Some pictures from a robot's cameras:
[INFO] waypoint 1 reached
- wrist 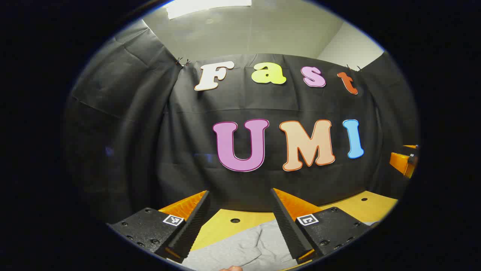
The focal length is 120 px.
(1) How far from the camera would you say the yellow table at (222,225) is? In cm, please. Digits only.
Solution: 43.8
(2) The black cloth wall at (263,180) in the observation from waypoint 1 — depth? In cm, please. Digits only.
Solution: 60.1
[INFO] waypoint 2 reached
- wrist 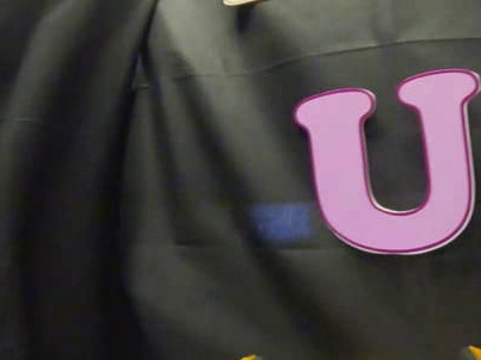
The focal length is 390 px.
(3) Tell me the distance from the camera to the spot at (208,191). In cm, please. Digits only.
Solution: 72.3
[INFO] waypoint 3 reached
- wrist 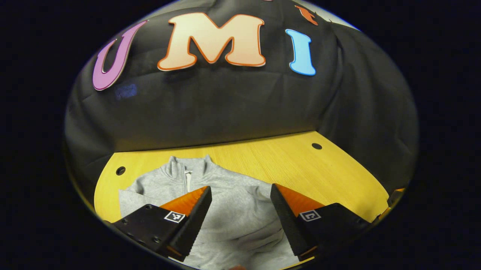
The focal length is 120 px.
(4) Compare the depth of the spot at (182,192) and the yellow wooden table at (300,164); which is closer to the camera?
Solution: spot at (182,192)
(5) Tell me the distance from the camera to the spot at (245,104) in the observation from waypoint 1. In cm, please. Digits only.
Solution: 67.4
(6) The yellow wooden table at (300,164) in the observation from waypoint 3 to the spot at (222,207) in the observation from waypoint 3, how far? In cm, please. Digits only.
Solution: 29.4
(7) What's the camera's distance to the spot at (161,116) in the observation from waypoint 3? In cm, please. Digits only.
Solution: 32.2
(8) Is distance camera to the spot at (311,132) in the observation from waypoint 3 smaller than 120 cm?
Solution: yes
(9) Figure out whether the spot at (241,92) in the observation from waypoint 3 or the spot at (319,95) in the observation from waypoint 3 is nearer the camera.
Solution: spot at (241,92) in the observation from waypoint 3
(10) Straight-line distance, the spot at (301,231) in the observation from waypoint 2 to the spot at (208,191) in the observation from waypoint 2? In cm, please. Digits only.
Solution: 19.9
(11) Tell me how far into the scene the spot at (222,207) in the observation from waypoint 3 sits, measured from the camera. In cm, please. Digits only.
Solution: 21.6
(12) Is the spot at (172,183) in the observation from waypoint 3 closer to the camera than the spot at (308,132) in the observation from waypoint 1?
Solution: yes
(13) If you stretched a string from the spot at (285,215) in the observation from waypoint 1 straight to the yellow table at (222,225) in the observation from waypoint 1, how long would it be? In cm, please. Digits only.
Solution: 56.8
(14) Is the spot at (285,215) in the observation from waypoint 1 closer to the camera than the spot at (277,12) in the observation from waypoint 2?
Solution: yes
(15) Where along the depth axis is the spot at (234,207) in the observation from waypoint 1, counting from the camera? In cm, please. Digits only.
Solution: 62.1
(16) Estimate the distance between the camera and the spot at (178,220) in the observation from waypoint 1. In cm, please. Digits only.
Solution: 6.2
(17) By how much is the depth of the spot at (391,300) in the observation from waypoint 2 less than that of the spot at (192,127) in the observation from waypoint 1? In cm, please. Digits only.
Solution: 12.4
